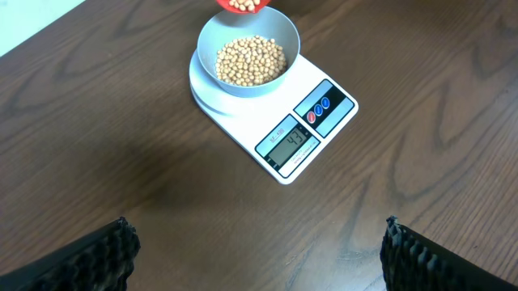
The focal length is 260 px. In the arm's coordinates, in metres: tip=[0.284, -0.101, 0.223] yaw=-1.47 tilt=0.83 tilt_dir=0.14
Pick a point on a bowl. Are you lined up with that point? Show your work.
Bowl: at (229, 27)
Going straight down, the gripper lands at: (266, 244)
Error right in the image: about -0.049 m
Error up in the image: about 0.263 m
Image right, in the arm's axes = (cos(yaw), sin(yaw)) = (cos(-1.47), sin(-1.47)) = (0.101, -0.995)
Image up, in the arm's axes = (-sin(yaw), cos(yaw)) = (0.995, 0.101)
Move = error right * image right + error up * image up = -0.049 * (0.101, -0.995) + 0.263 * (0.995, 0.101) = (0.257, 0.075) m
Target = tip + move = (0.284, -0.101) + (0.257, 0.075) = (0.541, -0.026) m
Length of the move = sqrt(0.257^2 + 0.075^2) = 0.268 m
Lined up (within 0.02 m)? 0.268 >= 0.02, so no
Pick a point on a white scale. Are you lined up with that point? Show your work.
White scale: at (283, 124)
Going straight down, the gripper lands at: (266, 244)
Error right in the image: about 0.022 m
Error up in the image: about 0.147 m
Image right, in the arm's axes = (cos(yaw), sin(yaw)) = (cos(-1.47), sin(-1.47)) = (0.101, -0.995)
Image up, in the arm's axes = (-sin(yaw), cos(yaw)) = (0.995, 0.101)
Move = error right * image right + error up * image up = 0.022 * (0.101, -0.995) + 0.147 * (0.995, 0.101) = (0.148, -0.007) m
Target = tip + move = (0.284, -0.101) + (0.148, -0.007) = (0.432, -0.108) m
Length of the move = sqrt(0.148^2 + (-0.007)^2) = 0.148 m
Lined up (within 0.02 m)? 0.148 >= 0.02, so no
